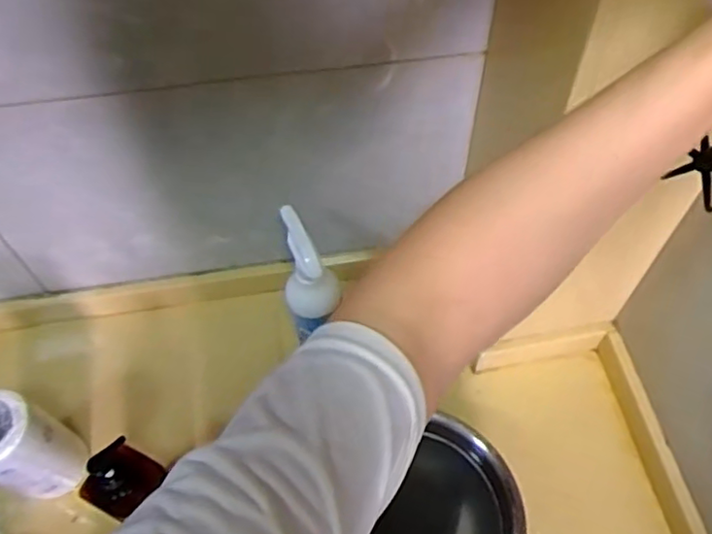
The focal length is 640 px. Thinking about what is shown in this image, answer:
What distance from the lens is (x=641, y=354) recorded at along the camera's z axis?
2.501ft

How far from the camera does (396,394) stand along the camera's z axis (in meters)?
0.296

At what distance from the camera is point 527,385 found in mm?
849

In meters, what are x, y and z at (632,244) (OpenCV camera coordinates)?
(0.354, -0.029, 0.809)

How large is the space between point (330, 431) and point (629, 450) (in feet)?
2.156

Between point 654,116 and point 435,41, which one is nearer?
point 654,116

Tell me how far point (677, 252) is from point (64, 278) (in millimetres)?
750

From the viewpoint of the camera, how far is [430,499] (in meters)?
0.722

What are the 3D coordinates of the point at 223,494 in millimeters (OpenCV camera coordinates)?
(-54, 93, 263)

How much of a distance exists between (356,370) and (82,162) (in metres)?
0.575

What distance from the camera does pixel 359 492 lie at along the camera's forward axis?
0.277 metres

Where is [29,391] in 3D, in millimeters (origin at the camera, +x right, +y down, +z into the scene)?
(-453, 174, 906)

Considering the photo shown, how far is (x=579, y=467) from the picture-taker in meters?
0.810

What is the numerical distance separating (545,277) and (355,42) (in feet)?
1.217

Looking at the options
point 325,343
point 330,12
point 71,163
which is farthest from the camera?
point 71,163

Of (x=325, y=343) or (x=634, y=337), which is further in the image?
(x=634, y=337)

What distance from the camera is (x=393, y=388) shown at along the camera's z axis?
29.6cm

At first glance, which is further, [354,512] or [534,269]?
[534,269]

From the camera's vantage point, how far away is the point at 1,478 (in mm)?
668

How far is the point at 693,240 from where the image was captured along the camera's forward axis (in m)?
0.634

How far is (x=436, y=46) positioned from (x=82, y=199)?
0.459 meters

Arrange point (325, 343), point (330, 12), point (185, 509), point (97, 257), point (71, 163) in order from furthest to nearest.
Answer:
point (97, 257) → point (71, 163) → point (330, 12) → point (325, 343) → point (185, 509)

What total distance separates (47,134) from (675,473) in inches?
31.32
